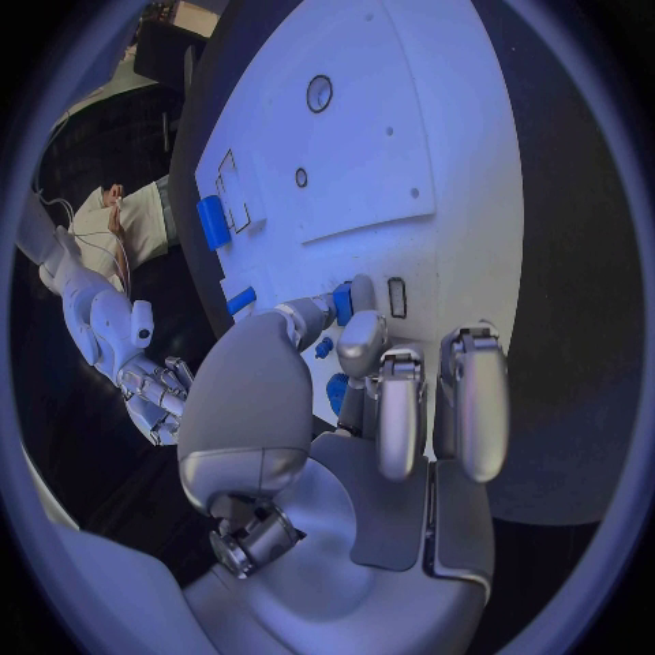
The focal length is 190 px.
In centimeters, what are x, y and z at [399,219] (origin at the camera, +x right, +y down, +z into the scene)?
(4.0, -5.1, 9.7)

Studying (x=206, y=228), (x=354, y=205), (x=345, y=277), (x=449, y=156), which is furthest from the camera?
(x=206, y=228)

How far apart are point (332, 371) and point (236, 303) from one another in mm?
135

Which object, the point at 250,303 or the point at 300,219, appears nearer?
the point at 300,219

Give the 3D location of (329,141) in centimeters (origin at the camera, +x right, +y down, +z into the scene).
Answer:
(-0.1, -9.8, 9.8)

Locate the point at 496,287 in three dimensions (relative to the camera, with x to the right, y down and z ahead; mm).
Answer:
(98, -20, 84)

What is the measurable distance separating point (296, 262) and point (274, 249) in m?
0.033

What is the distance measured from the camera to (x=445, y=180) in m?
0.078

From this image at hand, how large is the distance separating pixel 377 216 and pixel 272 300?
0.521ft

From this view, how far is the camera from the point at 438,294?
0.358ft

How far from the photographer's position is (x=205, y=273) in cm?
38.7

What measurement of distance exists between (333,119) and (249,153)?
4.13 inches

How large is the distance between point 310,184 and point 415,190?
2.97 inches

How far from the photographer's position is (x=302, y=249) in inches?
6.41

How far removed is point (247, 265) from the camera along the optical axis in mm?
233

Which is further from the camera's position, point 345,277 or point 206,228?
point 206,228

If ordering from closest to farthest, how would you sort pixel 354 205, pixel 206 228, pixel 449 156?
pixel 449 156 → pixel 354 205 → pixel 206 228

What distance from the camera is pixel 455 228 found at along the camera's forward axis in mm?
86

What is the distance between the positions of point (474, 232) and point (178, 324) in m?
1.125

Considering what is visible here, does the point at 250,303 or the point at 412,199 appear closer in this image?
the point at 412,199

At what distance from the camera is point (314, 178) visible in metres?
0.117

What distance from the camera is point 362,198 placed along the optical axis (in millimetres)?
105

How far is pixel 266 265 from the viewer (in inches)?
8.12
